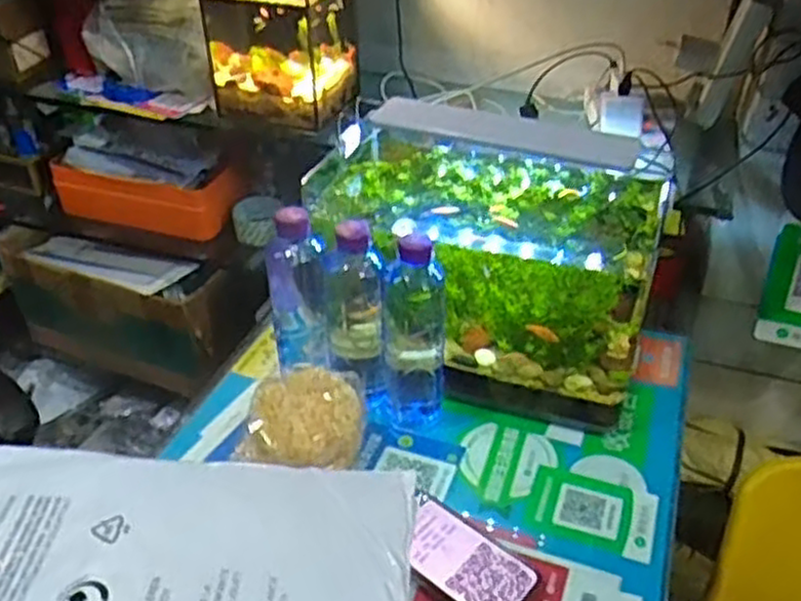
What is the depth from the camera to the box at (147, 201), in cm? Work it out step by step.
Edge pixels: (53, 187), (245, 192)
True span across the view ≈ 32.1 cm
Apparent span = √((245 - 53)² + (192 - 187)²) = 192 px
Focal length ≈ 780 px
Depth = focal length × true span / apparent span = 780 × 32.1 / 192 = 130.4 cm
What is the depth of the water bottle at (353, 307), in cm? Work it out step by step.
Edge pixels: (366, 221), (366, 395)
True span across the view ≈ 17.5 cm
Apparent span = 395 - 221 = 174 px
Depth = focal length × true span / apparent span = 780 × 17.5 / 174 = 78.4 cm
